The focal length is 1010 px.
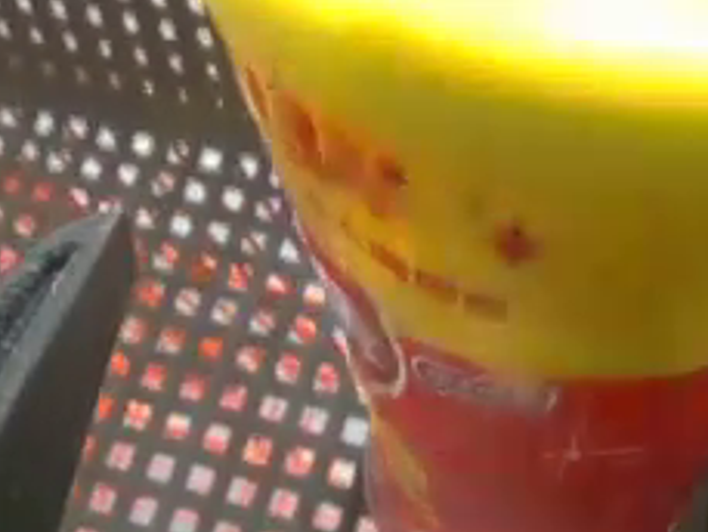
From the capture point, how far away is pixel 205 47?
0.922 ft

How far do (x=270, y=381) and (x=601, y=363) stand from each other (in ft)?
0.67

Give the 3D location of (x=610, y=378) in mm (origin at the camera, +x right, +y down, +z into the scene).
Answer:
(20, 9, 75)

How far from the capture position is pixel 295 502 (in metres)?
0.26

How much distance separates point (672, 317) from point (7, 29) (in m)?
0.28

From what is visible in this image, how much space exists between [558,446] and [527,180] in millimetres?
42

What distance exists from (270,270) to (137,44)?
0.07 metres

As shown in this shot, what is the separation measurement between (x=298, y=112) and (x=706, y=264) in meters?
0.03

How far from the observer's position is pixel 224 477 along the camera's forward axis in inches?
10.27

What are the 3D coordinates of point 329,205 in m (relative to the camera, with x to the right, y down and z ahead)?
(-0.001, -0.004, 0.070)

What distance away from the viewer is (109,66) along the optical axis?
0.987 feet

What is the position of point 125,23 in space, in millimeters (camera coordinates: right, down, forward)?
(-62, -67, 288)

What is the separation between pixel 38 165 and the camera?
311mm

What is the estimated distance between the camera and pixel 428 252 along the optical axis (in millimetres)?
66

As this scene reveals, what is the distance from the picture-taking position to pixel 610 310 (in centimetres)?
6.5

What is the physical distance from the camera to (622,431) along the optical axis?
86 mm

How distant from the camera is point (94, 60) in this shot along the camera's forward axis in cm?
30.2

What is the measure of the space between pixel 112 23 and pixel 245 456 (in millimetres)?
125
